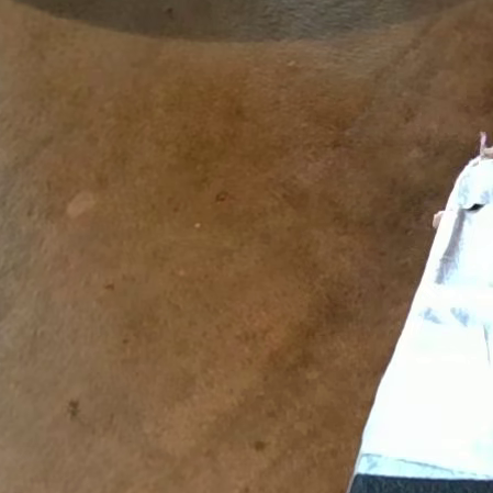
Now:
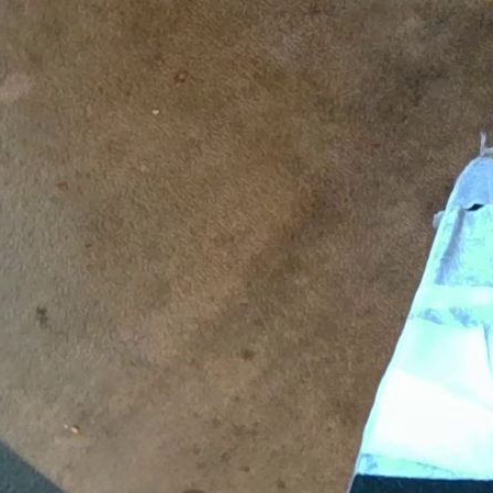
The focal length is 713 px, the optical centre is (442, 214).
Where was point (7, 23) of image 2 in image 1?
[82, 152]
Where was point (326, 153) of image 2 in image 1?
[340, 260]
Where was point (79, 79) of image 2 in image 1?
[136, 198]
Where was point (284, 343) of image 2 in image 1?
[294, 434]
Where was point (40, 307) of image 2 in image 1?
[73, 401]
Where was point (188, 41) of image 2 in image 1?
[230, 167]
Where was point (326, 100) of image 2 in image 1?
[342, 216]
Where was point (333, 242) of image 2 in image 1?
[342, 338]
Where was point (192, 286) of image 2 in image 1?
[214, 379]
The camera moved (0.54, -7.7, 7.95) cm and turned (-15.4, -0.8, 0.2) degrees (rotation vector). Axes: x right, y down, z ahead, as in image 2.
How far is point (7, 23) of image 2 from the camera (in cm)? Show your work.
Match in image 1: (82, 152)
Lens distortion: too large to triangulate
Depth by eye ≈ 48.7 cm
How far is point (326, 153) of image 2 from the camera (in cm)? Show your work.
Match in image 1: (340, 260)
Lens distortion: small
With the camera's turn undone = (340, 260) rotated by (15.4, 0.8, -0.2) degrees = (348, 67)
Shift in y = 67 − 153 = -86 px
Pixels from centre = 67 − 214 = -147 px
Depth = (focal length × move down − pixels from centre × move ahead) ÷ shift = (713 × (-7.7) − (-147) × 7.95) ÷ (-86) = (-5490.1 − (-1168.65)) ÷ (-86) = -4321.45 ÷ (-86) = 50.2 cm
